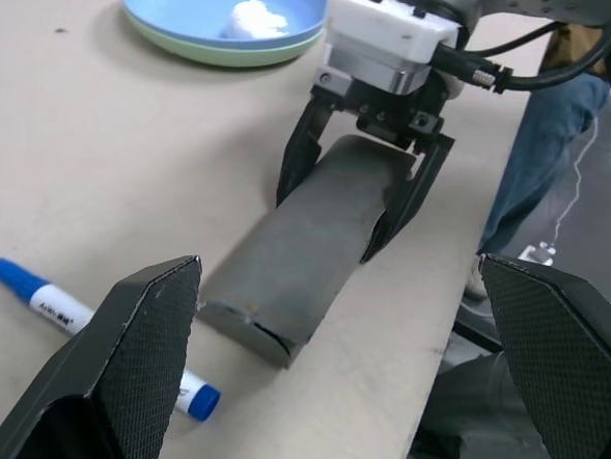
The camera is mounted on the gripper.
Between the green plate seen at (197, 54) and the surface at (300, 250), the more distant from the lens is the green plate seen at (197, 54).
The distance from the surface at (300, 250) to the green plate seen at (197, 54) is 21.6 cm.
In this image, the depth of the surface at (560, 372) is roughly 7.0 cm.
